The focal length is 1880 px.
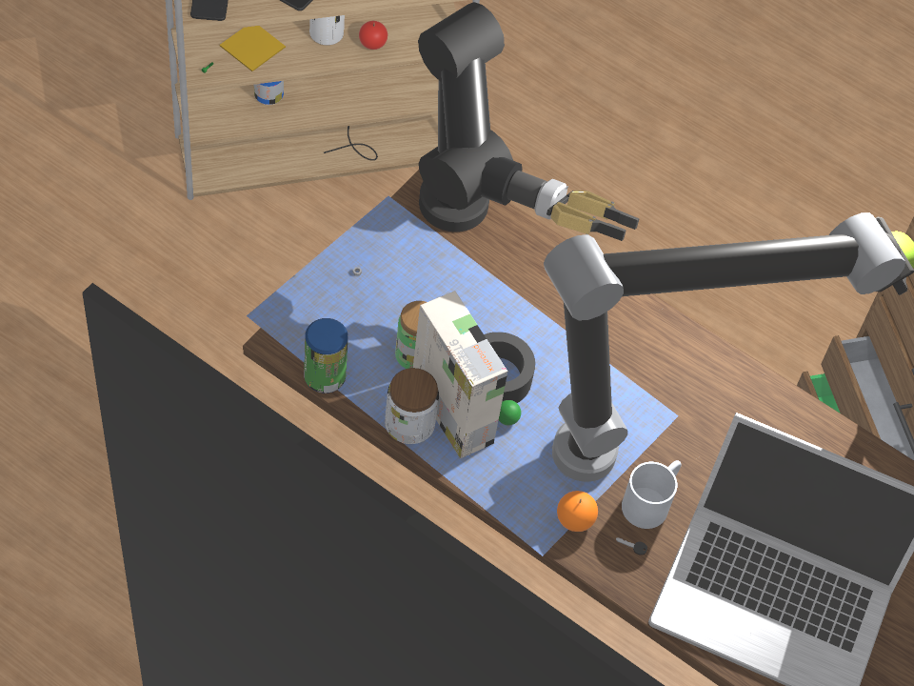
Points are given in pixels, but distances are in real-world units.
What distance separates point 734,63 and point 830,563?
2.067m

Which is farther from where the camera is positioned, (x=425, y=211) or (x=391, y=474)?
(x=391, y=474)

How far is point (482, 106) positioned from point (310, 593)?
774 mm

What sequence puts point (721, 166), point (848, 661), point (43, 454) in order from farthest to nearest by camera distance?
point (721, 166), point (43, 454), point (848, 661)

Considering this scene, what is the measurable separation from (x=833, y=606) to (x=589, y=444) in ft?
1.439

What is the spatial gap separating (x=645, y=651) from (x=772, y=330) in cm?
85.3

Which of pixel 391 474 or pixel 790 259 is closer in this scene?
pixel 790 259

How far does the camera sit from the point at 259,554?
8.856 ft

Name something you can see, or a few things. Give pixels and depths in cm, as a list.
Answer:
- can (326, 354): 285.9 cm
- key (636, 546): 285.1 cm

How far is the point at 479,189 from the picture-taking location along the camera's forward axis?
283.6cm

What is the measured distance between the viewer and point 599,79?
457.4cm

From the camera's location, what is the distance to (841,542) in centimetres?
281.9

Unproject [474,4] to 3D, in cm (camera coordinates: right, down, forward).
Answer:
(2.7, -51.6, 286.3)

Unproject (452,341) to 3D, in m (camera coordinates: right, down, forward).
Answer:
(-0.006, -0.002, 2.772)

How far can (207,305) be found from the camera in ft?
13.542

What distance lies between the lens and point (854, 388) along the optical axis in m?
3.839

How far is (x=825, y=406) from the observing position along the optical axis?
3.019 metres

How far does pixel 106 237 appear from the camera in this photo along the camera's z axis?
13.792ft
